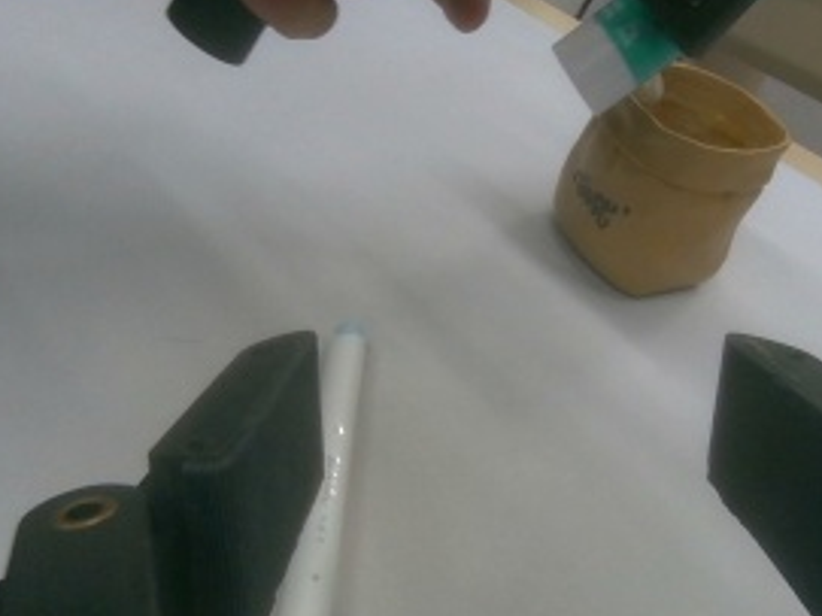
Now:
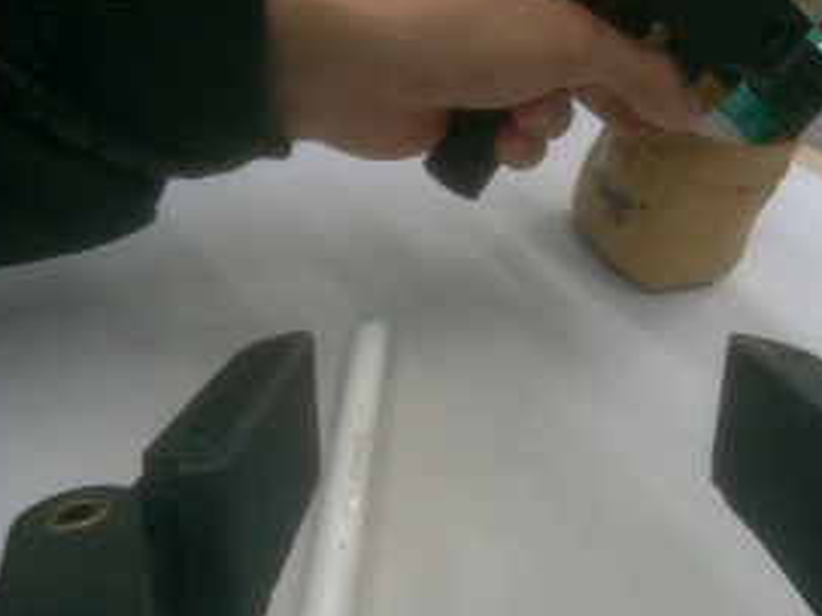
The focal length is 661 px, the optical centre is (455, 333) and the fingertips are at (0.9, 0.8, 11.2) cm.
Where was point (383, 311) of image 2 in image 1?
[360, 320]
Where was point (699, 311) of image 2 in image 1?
[684, 315]
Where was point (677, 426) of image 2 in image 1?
[666, 430]
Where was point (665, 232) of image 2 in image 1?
[649, 237]
